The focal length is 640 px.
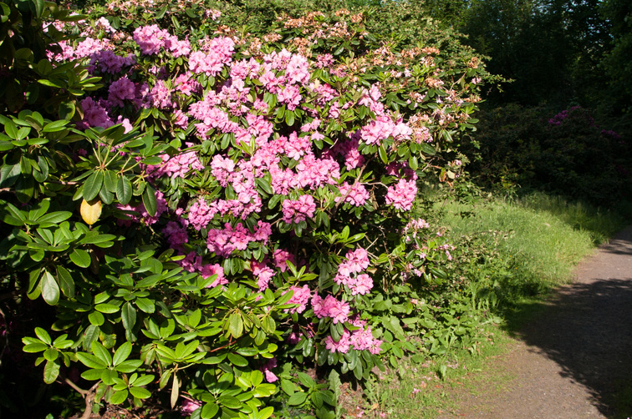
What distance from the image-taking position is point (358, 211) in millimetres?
4479

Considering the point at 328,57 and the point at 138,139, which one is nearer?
the point at 138,139

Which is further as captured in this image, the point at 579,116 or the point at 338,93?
the point at 579,116

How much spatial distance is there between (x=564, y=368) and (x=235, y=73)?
13.1 ft

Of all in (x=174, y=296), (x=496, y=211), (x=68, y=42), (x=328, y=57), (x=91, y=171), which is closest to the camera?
(x=91, y=171)

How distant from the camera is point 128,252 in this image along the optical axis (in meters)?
3.41

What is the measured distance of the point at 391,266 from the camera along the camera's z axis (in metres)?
5.02

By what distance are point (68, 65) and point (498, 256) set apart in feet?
21.6

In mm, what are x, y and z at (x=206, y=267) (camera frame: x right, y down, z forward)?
(-646, 335, 3823)

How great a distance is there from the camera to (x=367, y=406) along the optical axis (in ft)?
16.1

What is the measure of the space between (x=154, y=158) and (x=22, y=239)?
0.57 m

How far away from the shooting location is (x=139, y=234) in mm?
3460

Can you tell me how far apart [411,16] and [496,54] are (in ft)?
49.6

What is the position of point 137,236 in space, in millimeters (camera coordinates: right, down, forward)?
(-956, 137, 3451)

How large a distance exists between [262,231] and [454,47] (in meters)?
9.90

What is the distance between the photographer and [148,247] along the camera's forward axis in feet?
10.8

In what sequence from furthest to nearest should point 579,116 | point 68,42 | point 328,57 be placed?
point 579,116, point 328,57, point 68,42

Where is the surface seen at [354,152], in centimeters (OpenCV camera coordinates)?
(26, -40, 431)

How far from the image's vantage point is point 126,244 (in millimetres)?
3481

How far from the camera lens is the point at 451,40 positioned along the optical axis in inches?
494

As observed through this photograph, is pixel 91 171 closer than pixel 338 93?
Yes

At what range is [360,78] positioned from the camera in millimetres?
4463

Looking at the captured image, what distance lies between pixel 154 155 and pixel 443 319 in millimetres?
4349
